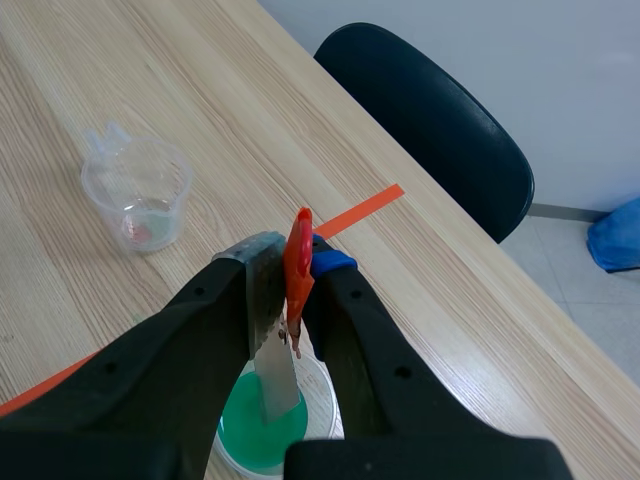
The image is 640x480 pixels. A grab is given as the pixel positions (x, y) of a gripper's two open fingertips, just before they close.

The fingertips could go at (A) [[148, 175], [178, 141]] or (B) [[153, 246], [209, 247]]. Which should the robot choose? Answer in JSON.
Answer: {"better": "A", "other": "misses"}

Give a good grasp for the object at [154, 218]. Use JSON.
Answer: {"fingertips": [[121, 181], [215, 194]]}

